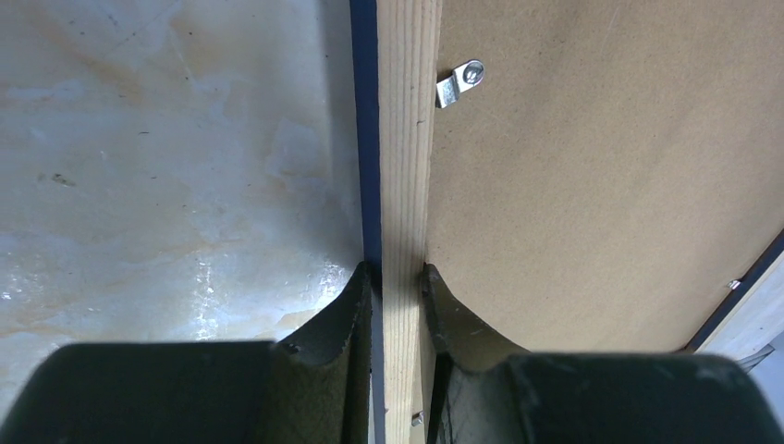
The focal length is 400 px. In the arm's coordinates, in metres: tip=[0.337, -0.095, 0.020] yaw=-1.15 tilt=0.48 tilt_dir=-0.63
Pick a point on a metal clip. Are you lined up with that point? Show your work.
Metal clip: at (466, 76)
Going straight down, the gripper lands at: (398, 273)
Offset right in the picture ≈ 0.022 m
Offset up in the picture ≈ 0.069 m
Picture right, in the arm's axes = (cos(yaw), sin(yaw)) = (cos(-1.15), sin(-1.15)) = (0.408, -0.913)
Picture up, in the arm's axes = (-sin(yaw), cos(yaw)) = (0.913, 0.408)
Move = offset right × picture right + offset up × picture up = 0.022 × (0.408, -0.913) + 0.069 × (0.913, 0.408) = (0.072, 0.008) m
Goal = tip + move = (0.337, -0.095) + (0.072, 0.008) = (0.409, -0.087) m
Length of the move = √(0.072² + 0.008²) = 0.072 m
Lined up (within 0.02 m)? 0.072 ≥ 0.02, so no
